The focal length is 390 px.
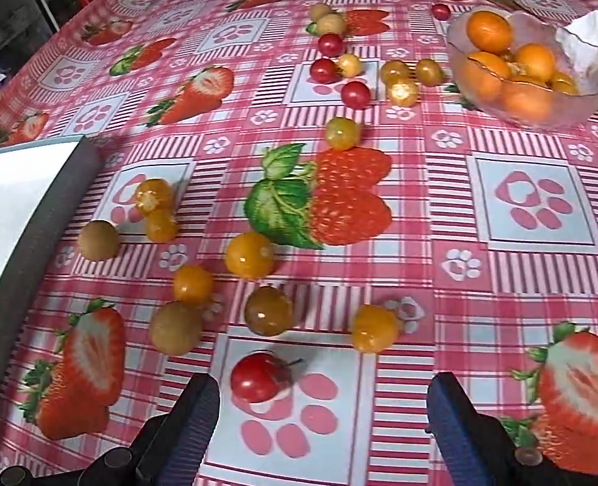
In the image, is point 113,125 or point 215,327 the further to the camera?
point 113,125

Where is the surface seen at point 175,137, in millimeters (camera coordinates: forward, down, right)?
(284, -83, -96)

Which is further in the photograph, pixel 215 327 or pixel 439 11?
pixel 439 11

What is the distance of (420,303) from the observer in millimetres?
171

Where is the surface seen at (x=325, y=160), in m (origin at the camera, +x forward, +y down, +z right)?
(0.237, -0.052, 0.016)

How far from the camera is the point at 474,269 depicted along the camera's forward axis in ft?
0.576

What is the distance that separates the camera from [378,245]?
0.194 meters

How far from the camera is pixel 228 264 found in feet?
0.624

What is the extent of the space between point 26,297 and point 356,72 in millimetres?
291

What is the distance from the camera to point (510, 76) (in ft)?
0.723

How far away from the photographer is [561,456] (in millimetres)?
117

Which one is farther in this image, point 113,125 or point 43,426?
point 113,125

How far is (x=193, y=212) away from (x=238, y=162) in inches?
1.81

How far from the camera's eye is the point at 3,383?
0.622 feet

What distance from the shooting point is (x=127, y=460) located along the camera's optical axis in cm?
6.7

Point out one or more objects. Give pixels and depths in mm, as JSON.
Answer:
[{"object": "stemmed red tomato", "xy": [257, 376], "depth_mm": 147}, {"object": "tray", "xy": [16, 280], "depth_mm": 206}]

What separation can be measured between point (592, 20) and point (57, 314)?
489 millimetres

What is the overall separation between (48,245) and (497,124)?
0.324 m
